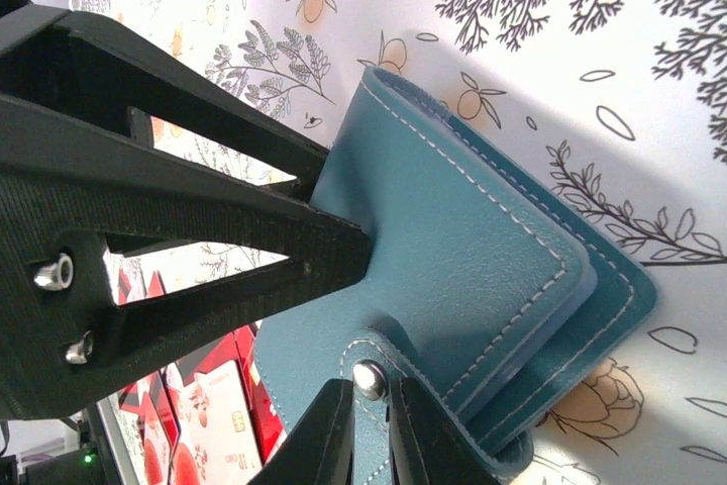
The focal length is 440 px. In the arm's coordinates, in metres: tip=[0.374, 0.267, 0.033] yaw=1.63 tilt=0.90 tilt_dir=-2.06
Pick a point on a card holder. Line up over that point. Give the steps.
Card holder: pixel (500, 297)
Going straight down, the gripper lands at: (387, 397)
Error right in the picture ≈ 0.026 m
Error up in the picture ≈ 0.024 m
Picture right, in the arm's axes = (cos(yaw), sin(yaw)) = (cos(1.63), sin(1.63)) = (-0.059, 0.998)
Picture up, in the arm's axes = (-sin(yaw), cos(yaw)) = (-0.998, -0.059)
Move = error right × picture right + error up × picture up = 0.026 × (-0.059, 0.998) + 0.024 × (-0.998, -0.059) = (-0.025, 0.025) m
Target = tip + move = (0.374, 0.267) + (-0.025, 0.025) = (0.349, 0.292) m
Length of the move = √((-0.025)² + 0.025²) = 0.035 m
Lined up before the move (within 0.02 m)? 0.035 ≥ 0.02, so no
